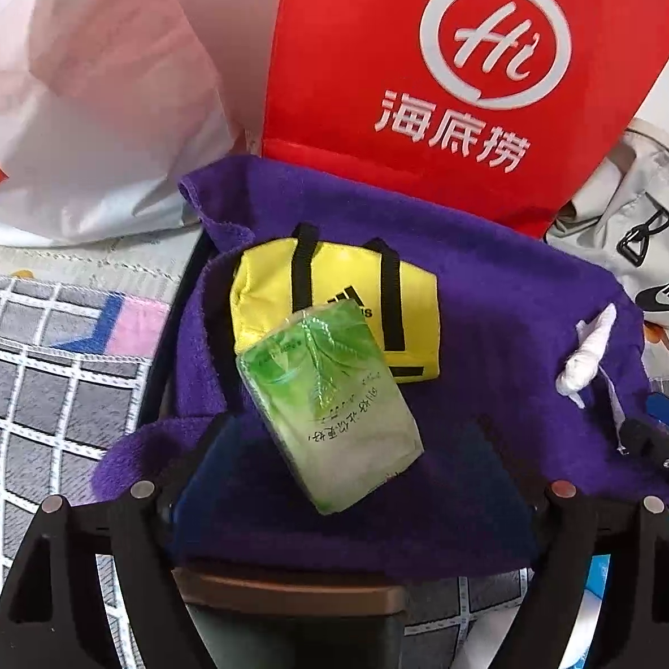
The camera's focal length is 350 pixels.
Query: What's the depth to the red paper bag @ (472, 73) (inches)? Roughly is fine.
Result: 6
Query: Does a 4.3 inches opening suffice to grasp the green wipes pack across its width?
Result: yep
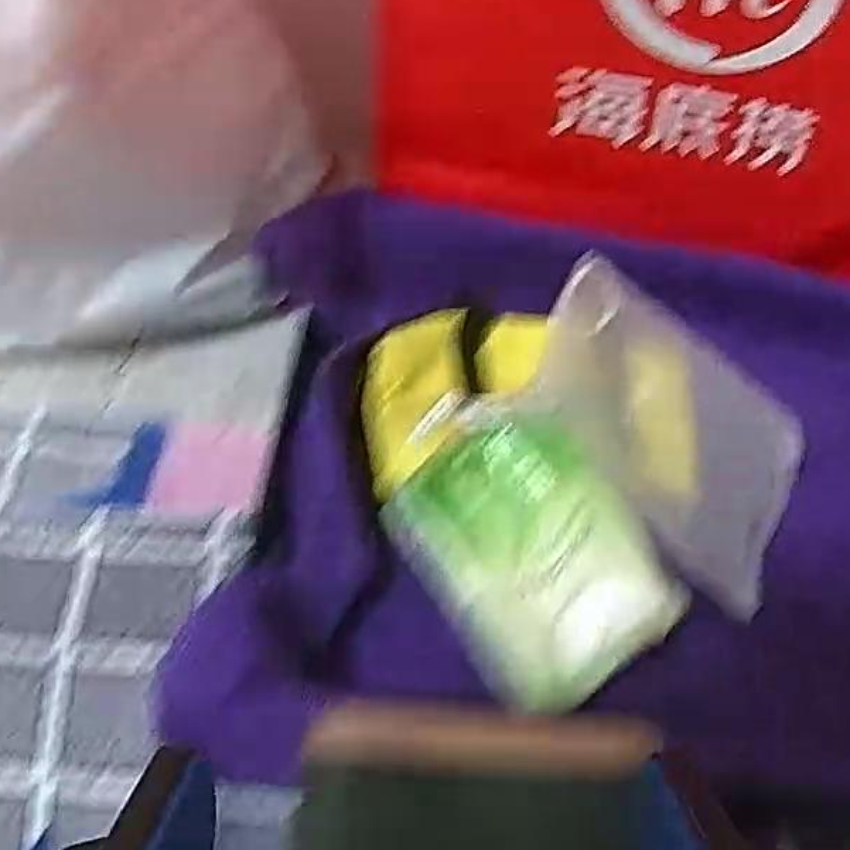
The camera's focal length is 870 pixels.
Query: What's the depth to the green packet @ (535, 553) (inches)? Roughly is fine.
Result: 9
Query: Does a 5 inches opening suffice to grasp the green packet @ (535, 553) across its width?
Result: yep
